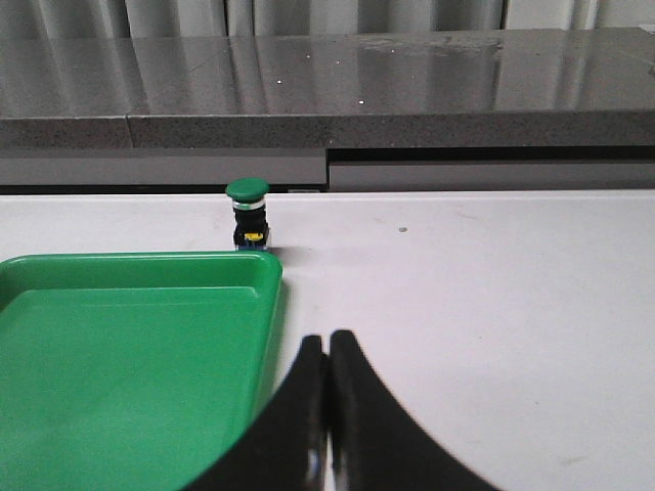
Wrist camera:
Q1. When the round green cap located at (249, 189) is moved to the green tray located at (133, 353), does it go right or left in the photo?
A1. Left

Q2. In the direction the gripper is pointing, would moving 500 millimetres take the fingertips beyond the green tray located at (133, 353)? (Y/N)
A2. Y

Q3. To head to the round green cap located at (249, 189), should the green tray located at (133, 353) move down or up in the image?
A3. Up

